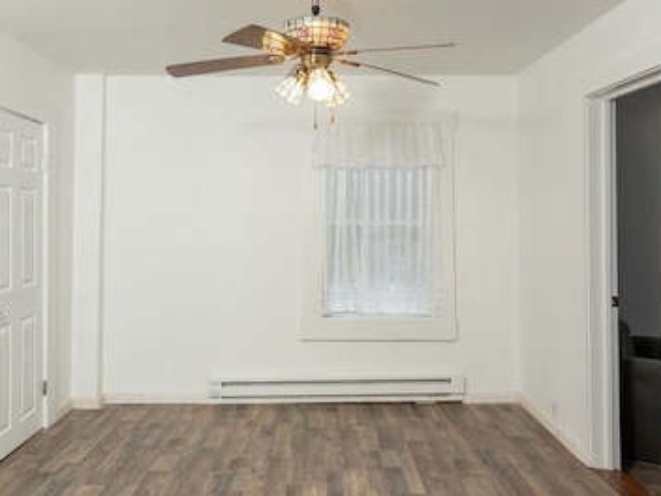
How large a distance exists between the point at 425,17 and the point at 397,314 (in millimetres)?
2356

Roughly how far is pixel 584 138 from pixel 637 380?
4.73 ft

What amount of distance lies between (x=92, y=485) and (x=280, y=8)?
264cm

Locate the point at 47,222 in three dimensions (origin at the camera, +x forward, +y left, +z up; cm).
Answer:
(462, 190, 17)

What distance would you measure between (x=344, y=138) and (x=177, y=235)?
1481 millimetres

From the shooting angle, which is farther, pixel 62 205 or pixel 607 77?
pixel 62 205

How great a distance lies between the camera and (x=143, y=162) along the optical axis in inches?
210

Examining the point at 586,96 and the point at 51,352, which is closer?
the point at 586,96

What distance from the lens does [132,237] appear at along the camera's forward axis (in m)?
5.31

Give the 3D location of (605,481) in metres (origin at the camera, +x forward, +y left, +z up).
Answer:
(3.68, -1.45, -1.24)

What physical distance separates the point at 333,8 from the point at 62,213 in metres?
2.53

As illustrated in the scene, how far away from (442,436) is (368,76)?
106 inches

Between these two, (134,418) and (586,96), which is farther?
(134,418)

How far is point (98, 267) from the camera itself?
204 inches

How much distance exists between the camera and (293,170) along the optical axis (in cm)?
541

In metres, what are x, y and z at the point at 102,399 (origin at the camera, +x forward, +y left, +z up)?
(5.19, 1.75, -1.16)

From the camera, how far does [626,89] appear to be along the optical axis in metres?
3.67

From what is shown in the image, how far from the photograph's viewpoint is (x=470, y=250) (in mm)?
5470

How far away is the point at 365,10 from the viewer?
3632mm

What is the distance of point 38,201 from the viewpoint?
4496mm

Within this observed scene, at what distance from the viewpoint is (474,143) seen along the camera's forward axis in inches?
217
